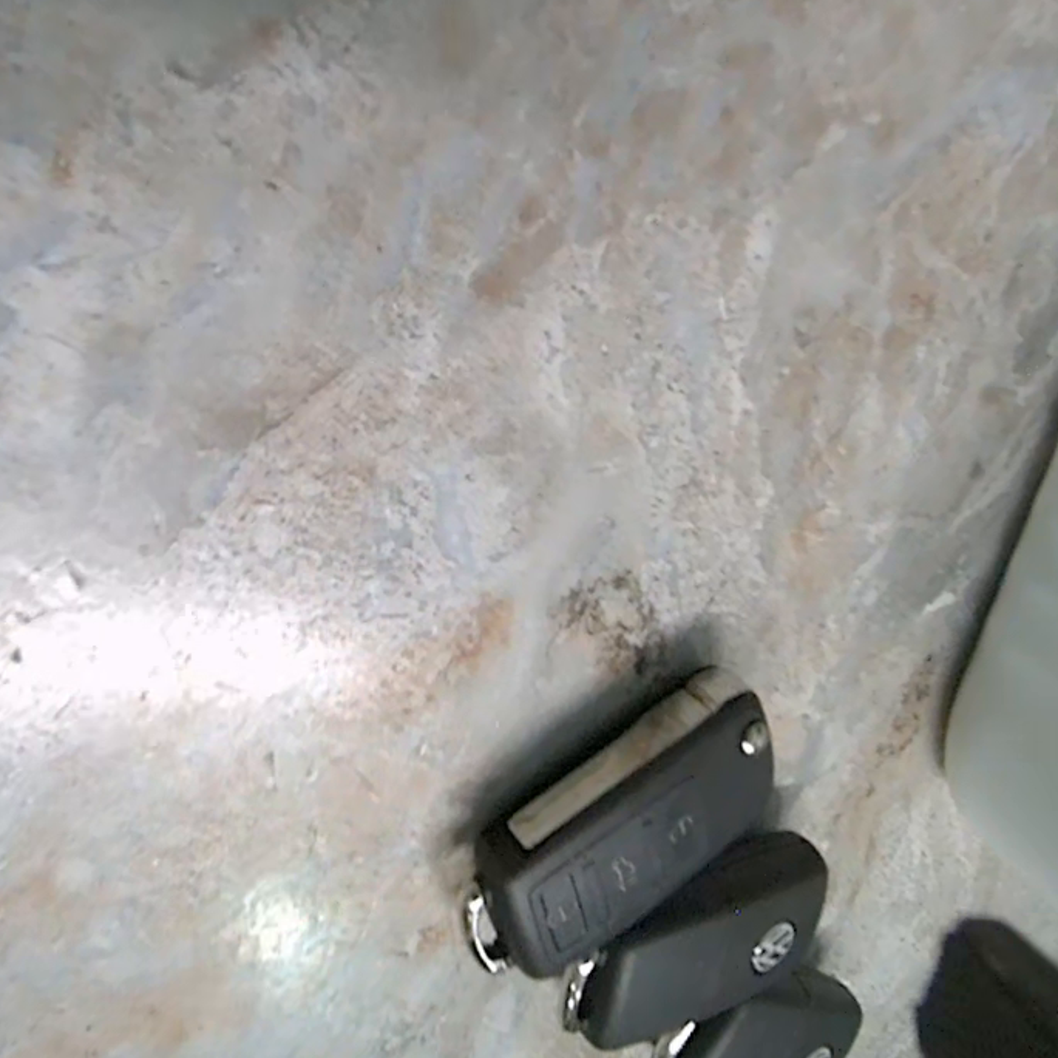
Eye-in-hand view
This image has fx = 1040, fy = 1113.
Query: How much does the black car key at (668,797) measure along its longest side (mm)? Roughly is fine. Return JSON.
Result: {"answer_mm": 66}
Query: what depth is the black car key at (668,797) at
Report lengths in mm. Roughly is fine. Return JSON.
Result: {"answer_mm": 188}
